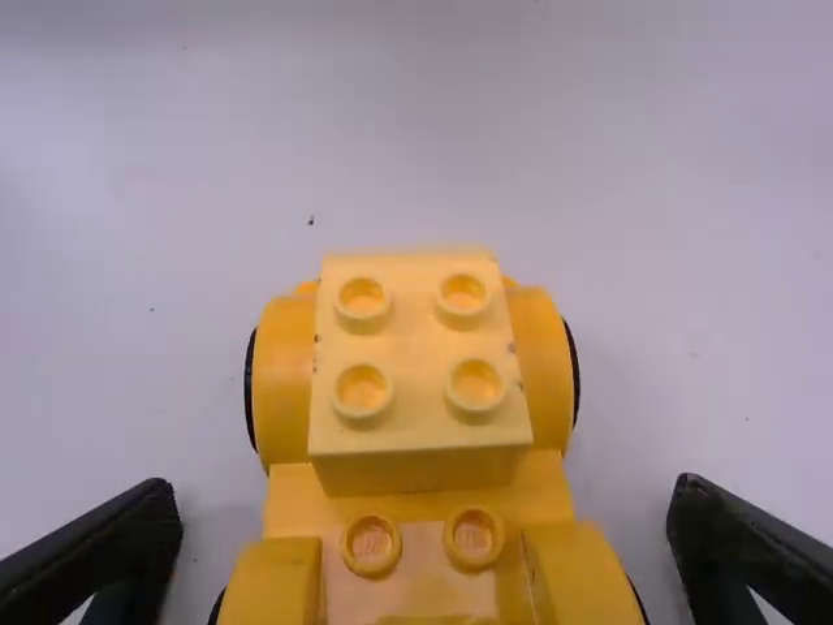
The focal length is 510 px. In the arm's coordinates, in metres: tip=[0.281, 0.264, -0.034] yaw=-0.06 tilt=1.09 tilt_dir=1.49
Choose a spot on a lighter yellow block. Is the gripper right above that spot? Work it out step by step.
Lighter yellow block: pixel (417, 324)
Going straight down, the gripper lands at: (421, 505)
Error right in the picture ≈ -0.001 m
Error up in the picture ≈ 0.018 m
Picture right, in the arm's axes = (cos(yaw), sin(yaw)) = (cos(-0.06), sin(-0.06)) = (0.998, -0.060)
Picture up, in the arm's axes = (-sin(yaw), cos(yaw)) = (0.060, 0.998)
Move = error right × picture right + error up × picture up = -0.001 × (0.998, -0.060) + 0.018 × (0.060, 0.998) = (0.000, 0.018) m
Goal = tip + move = (0.281, 0.264) + (0.000, 0.018) = (0.281, 0.282) m
Length of the move = √(0.000² + 0.018²) = 0.018 m
Lined up (within 0.02 m)? 0.018 < 0.02, so yes
